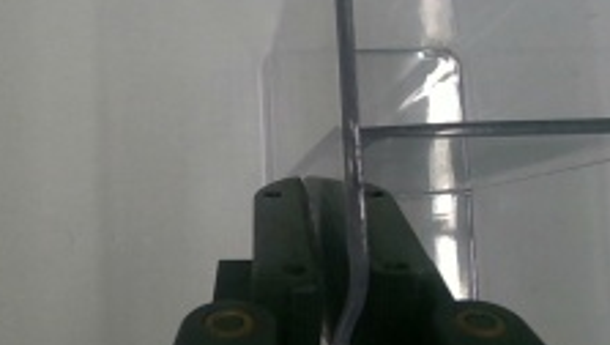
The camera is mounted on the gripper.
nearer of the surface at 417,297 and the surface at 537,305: The surface at 417,297
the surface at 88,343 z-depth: 6.2 inches
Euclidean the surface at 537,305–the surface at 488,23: 3.4 inches
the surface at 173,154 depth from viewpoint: 6.6 inches
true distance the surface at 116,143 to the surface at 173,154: 0.6 inches
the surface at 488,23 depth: 7.5 inches
